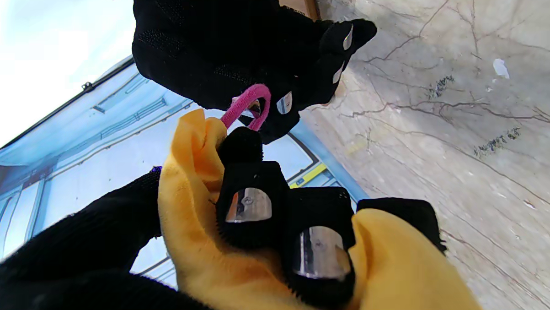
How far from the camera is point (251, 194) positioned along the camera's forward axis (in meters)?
0.077

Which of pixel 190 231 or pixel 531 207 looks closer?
pixel 190 231

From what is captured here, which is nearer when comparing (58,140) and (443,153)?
(443,153)

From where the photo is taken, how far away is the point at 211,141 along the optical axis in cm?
9.5

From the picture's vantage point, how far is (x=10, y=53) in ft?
3.016

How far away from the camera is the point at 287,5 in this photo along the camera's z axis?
1.101 feet

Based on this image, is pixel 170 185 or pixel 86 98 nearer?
pixel 170 185

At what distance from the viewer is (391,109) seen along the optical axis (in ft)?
0.864

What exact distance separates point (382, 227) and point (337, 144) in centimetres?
45.7

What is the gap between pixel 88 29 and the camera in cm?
99.3

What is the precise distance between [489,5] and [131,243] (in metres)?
0.191

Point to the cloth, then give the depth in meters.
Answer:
(200, 202), 0.077 meters

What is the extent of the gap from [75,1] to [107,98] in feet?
1.261

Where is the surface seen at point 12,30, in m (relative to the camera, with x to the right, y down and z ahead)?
(-0.977, -0.463, 0.904)

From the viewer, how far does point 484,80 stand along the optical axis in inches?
6.10

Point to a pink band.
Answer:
(244,104)

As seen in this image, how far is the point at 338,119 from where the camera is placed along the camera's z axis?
42.6 centimetres

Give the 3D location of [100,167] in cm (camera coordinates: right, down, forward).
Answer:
(-54.3, 4.0, 76.4)

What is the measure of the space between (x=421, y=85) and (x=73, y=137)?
113.0 centimetres
